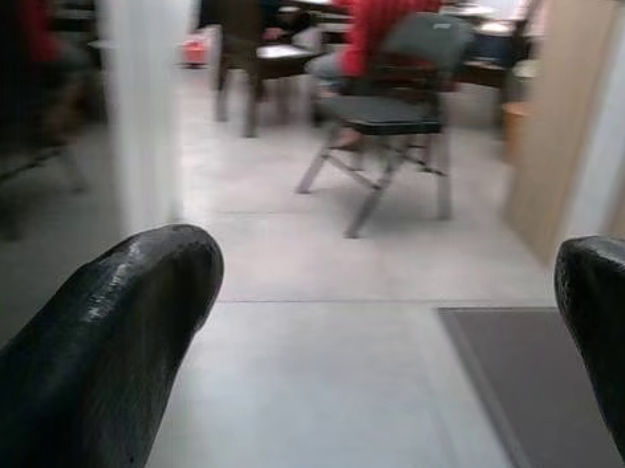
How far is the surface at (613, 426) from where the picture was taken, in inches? It's 3 in away.
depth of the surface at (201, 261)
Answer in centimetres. It's roughly 10 cm from the lens.
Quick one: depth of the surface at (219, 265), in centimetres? About 11 cm.
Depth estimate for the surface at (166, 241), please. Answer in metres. Depth: 0.09 m.
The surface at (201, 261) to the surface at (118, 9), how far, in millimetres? Roughly 1065 mm in a straight line.
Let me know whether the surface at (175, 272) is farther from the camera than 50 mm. yes
